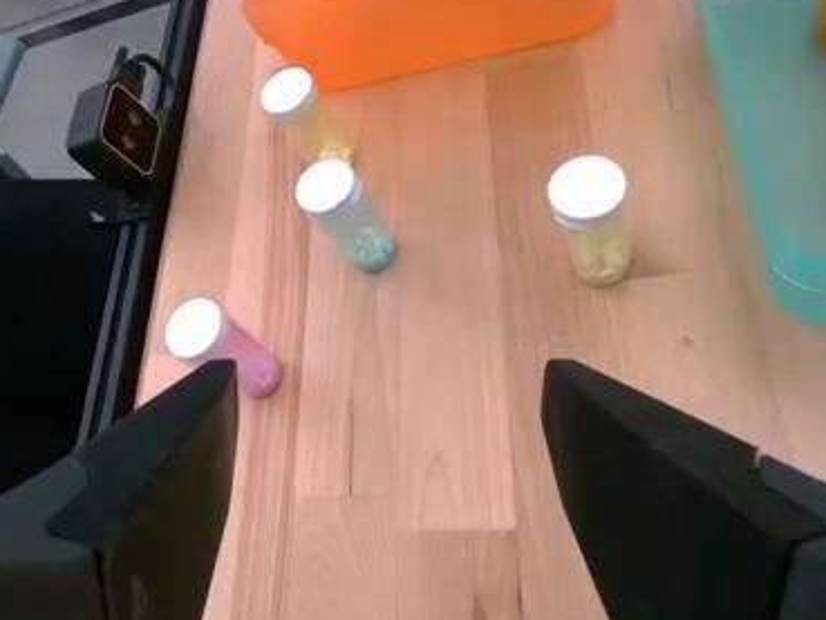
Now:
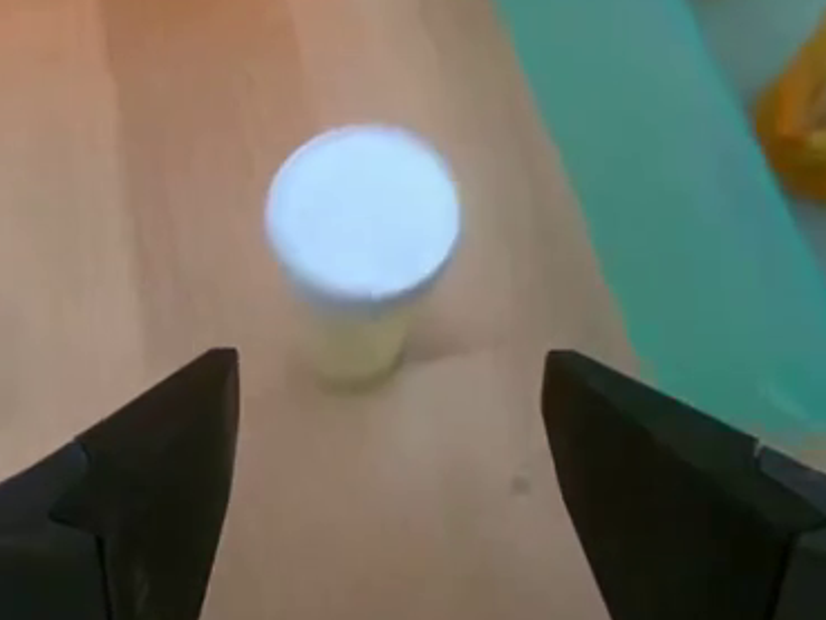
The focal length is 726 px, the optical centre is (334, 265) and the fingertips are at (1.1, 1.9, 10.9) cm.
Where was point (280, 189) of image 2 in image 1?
[554, 180]
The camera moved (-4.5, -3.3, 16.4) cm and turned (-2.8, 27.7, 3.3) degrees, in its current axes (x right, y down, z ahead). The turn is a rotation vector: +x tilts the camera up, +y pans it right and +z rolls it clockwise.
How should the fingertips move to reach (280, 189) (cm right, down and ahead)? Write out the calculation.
Same point in image 1: (554, 180)
Lens distortion: small
Without the rotation = (554, 180) rotated by (2.8, -27.7, -3.3) degrees = (189, 143)
Parallax in x = 189 - 280 = -91 px
Pixels from centre = 189 - 334 = -145 px
Depth = (focal length · move right - pixels from centre · move ahead) / parallax = (726 · (-4.5) - (-145) · 16.4) / (-91) = (-3267 - (-2378)) / (-91) = -889 / (-91) = 9.8 cm
Right of the camera = (x - centre x) · depth / focal length = (280 - 334) · 9.8 / 726 = -0.7 cm
Down from the camera = (y - centre y) · depth / focal length = (189 - 265) · 9.8 / 726 = -1.0 cm
Offset = (right, down, depth) - fingertips = (-0.7, -1.0, 9.8) - (1.1, 1.9, 10.9) = (-1.8, -2.9, -1.1) cm
Would the fingertips close on that exact spot? no
